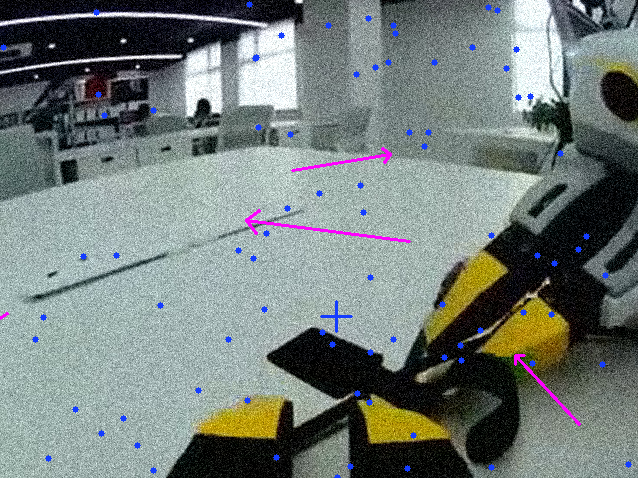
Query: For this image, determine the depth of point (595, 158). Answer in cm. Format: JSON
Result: {"answer_cm": 14.3}
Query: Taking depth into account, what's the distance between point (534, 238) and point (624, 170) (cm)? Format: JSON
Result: {"answer_cm": 6.1}
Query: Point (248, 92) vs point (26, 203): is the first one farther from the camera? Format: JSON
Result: {"answer": true}
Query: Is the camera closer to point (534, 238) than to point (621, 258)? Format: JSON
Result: {"answer": false}
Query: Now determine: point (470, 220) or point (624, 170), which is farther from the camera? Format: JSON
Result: {"answer": "point (470, 220)"}
